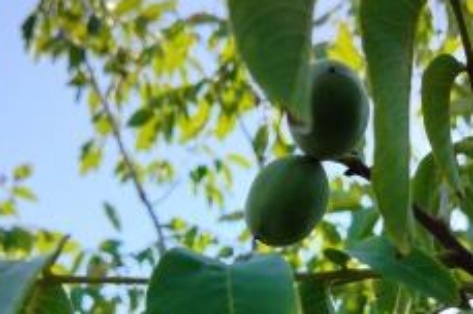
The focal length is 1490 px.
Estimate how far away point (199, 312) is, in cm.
53.1
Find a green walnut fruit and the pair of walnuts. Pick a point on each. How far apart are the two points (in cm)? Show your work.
Green walnut fruit: at (333, 112), depth ≈ 70.3 cm
Pair of walnuts: at (304, 174), depth ≈ 70.4 cm
Difference across the image ≈ 3.2 cm
Depth difference = 70.4 − 70.3 = 0.1 cm
Straight-line distance = √(difference across the image² + depth difference²) = √(3.2² + 0.1²) = 3.2 cm
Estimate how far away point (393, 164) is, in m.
0.59
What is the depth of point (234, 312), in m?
0.53
